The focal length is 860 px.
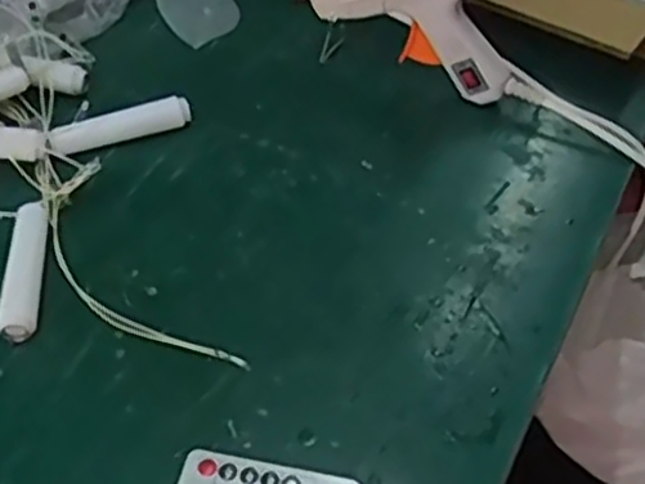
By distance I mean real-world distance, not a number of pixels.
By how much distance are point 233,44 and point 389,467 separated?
1.176ft

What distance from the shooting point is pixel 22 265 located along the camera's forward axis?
0.47 meters

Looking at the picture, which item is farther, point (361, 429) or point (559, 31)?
point (559, 31)

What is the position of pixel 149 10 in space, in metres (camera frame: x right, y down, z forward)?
(-0.134, -0.180, 0.669)

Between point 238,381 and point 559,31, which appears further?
point 559,31

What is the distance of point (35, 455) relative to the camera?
0.41 meters

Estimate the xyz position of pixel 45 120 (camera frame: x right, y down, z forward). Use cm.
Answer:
(-18.3, -8.0, 56.7)

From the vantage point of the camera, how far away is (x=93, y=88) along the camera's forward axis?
0.60 metres

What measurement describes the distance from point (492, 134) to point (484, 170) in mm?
39

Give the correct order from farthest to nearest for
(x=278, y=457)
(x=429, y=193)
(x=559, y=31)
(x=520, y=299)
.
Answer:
(x=559, y=31) → (x=429, y=193) → (x=520, y=299) → (x=278, y=457)

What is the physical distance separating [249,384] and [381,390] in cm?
6.7

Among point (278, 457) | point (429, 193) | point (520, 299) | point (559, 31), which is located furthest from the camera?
point (559, 31)

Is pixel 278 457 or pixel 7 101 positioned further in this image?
pixel 7 101

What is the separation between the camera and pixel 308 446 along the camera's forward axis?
0.41 m

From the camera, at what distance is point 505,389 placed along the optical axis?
0.43 metres

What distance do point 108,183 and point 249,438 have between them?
7.98 inches

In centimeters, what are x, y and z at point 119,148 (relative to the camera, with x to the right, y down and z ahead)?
(-13.2, -6.0, 55.6)

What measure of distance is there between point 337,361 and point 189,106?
21.5 cm

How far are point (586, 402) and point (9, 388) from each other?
0.44 m

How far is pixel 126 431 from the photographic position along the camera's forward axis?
415 mm

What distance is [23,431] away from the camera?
1.371 feet

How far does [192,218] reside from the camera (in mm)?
516

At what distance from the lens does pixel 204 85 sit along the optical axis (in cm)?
59.9
